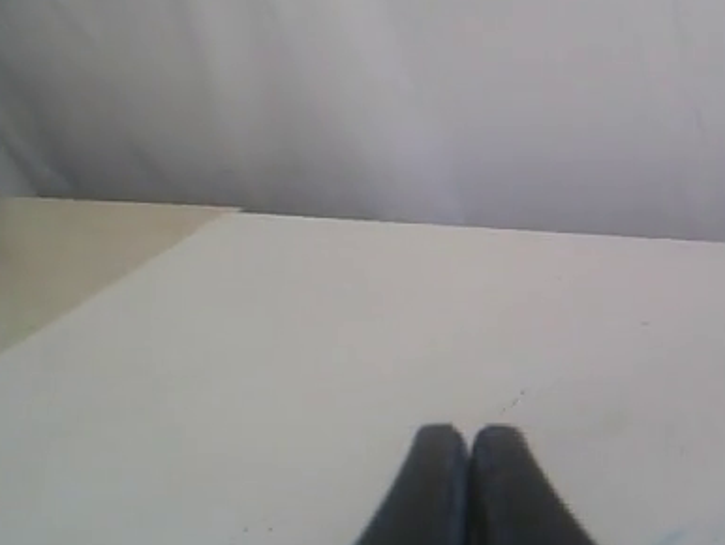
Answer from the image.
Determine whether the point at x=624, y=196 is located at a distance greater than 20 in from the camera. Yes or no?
Yes.
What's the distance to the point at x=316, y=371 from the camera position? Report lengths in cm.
About 90.9 cm from the camera.
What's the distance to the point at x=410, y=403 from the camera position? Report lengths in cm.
The camera is 79.6 cm from the point at x=410, y=403.
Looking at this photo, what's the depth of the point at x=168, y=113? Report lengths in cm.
I'd estimate 167.0 cm.
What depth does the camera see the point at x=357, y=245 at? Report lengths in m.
1.161 m from the camera.
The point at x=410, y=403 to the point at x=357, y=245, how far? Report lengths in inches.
Approximately 15.6 in.
